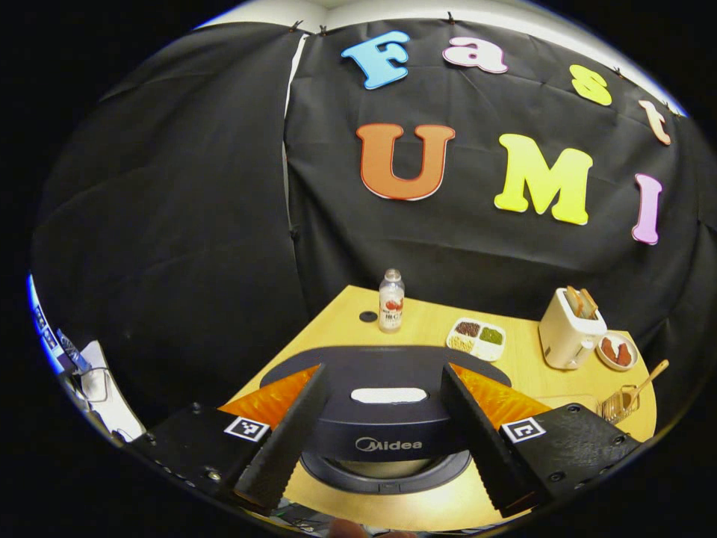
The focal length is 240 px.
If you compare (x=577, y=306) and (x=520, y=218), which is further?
(x=520, y=218)

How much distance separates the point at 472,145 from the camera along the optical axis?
57.4 centimetres

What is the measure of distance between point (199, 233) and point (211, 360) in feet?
1.684

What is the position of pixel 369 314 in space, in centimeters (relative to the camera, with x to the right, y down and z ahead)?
(2.9, 14.9, 67.1)

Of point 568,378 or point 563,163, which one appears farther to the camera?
point 563,163

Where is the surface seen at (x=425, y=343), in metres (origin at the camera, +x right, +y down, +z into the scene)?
(0.163, 0.213, 0.553)

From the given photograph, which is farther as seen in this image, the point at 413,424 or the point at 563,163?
the point at 563,163

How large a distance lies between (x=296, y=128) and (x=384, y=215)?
1.745ft

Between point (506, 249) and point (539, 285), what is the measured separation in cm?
19.4

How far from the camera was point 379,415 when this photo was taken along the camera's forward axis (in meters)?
0.119

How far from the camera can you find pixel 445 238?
0.713 metres

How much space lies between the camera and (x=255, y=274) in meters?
0.831

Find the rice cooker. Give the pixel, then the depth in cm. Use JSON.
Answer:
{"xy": [386, 427], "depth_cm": 10.9}

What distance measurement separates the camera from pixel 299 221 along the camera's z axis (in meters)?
0.921

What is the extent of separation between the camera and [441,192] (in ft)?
2.187

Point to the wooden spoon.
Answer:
[643, 379]

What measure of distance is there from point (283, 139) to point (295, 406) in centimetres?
98.8

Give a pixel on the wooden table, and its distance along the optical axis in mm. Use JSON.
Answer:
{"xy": [432, 329], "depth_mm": 602}

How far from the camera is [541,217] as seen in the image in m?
0.560

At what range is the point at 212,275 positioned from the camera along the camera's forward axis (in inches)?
27.13
